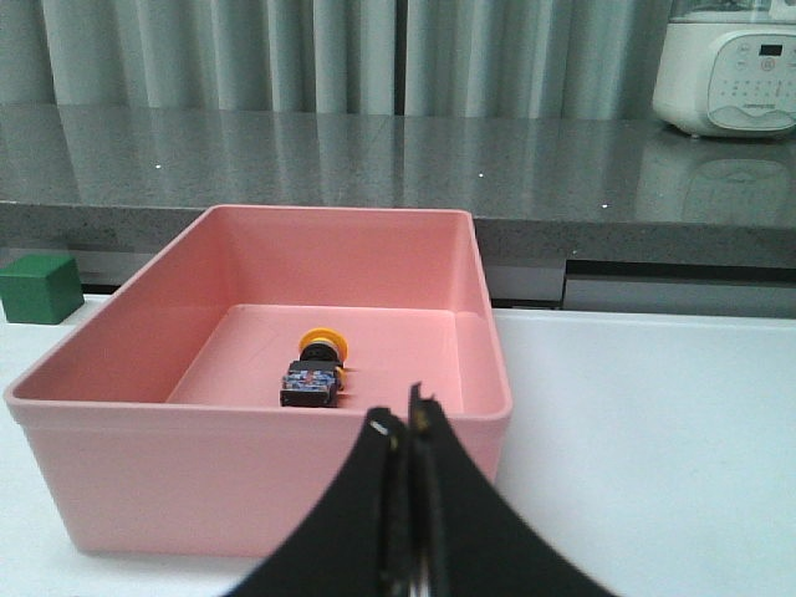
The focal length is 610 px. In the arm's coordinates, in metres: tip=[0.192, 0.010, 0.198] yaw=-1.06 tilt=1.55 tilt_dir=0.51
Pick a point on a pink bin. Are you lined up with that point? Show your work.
Pink bin: at (169, 450)
Where the gripper would land if lowered vertically: below the picture
Gap right in the picture ≈ -0.111 m
Gap up in the picture ≈ 0.144 m
Picture right, in the arm's axes = (cos(yaw), sin(yaw)) = (cos(-1.06), sin(-1.06)) = (0.489, -0.872)
Picture up, in the arm's axes = (-sin(yaw), cos(yaw)) = (0.872, 0.489)
Move = gap right * picture right + gap up * picture up = -0.111 * (0.489, -0.872) + 0.144 * (0.872, 0.489) = (0.071, 0.167) m
New position = tip + move = (0.192, 0.010) + (0.071, 0.167) = (0.263, 0.177) m
Length of the move = sqrt(0.071^2 + 0.167^2) = 0.181 m
Lined up (within 0.02 m)? 0.181 >= 0.02, so no
